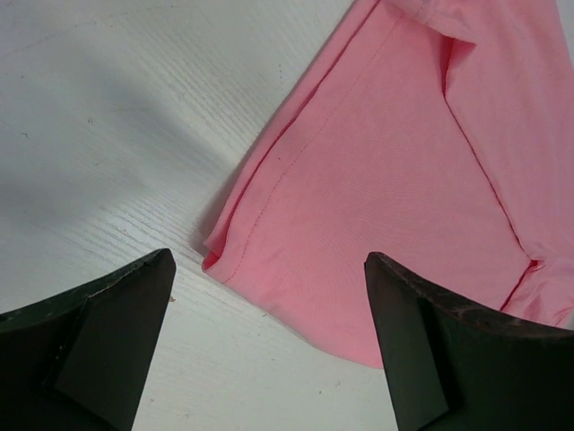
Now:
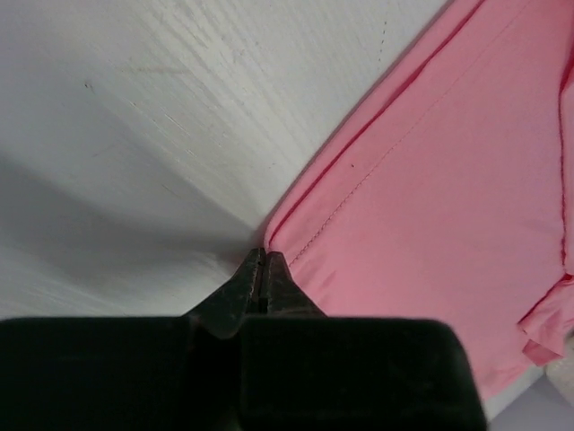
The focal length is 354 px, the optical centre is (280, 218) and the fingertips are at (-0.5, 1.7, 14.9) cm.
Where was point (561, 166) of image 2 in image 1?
[475, 156]
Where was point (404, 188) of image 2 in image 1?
[328, 177]
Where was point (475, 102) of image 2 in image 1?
[370, 109]
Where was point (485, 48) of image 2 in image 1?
[364, 71]
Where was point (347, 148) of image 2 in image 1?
[272, 148]
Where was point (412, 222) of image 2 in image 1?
[345, 207]
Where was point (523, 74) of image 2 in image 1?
[405, 86]
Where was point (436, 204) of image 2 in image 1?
[363, 192]
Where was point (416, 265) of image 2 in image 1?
[362, 247]
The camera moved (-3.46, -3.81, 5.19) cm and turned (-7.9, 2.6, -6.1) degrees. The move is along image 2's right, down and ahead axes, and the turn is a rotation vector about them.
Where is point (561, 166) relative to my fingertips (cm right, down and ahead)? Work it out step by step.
Match in image 1: (475, 156)
Lens distortion: small
With the camera's turn undone = (475, 156) rotated by (7.9, -2.6, 6.1) degrees = (468, 127)
Parallax in x = 468 − 561 = -93 px
Pixels from centre = 468 − 280 = 188 px
Depth = (focal length × move right − pixels from centre × move ahead) / parallax = (354 × (-3.46) − 188 × 5.19) / (-93) = (-1224.84 − 975.72) / (-93) = -2200.56 / (-93) = 23.7 cm
Right of the camera ≈ 19.2 cm
Down from the camera ≈ -3.6 cm
Offset = (right, down, depth) − fingertips = (19.2, -3.6, 23.7) − (-0.5, 1.7, 14.9) = (19.7, -5.3, 8.8) cm
Would the fingertips close on that exact spot? no
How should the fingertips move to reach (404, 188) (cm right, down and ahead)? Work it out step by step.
Match in image 1: (328, 177)
Lens distortion: small
With the camera's turn undone = (328, 177) rotated by (7.9, -2.6, 6.1) degrees = (320, 132)
Parallax in x = 320 − 404 = -84 px
Pixels from centre = 320 − 280 = 40 px
Depth = (focal length × move right − pixels from centre × move ahead) / parallax = (354 × (-3.46) − 40 × 5.19) / (-84) = (-1224.84 − 207.6) / (-84) = -1432.44 / (-84) = 17.1 cm
Right of the camera = (x − centre x) × depth / focal length = (404 − 280) × 17.1 / 354 = 6.0 cm
Down from the camera = (y − centre y) × depth / focal length = (188 − 218) × 17.1 / 354 = -1.4 cm
Offset = (right, down, depth) − fingertips = (6.0, -1.4, 17.1) − (-0.5, 1.7, 14.9) = (6.5, -3.1, 2.2) cm
Would the fingertips close on that exact spot? no
